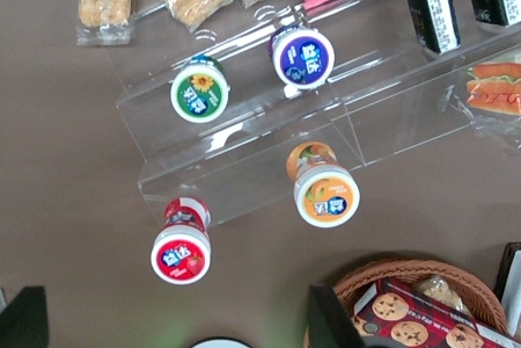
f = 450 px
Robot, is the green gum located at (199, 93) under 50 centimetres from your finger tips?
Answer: yes
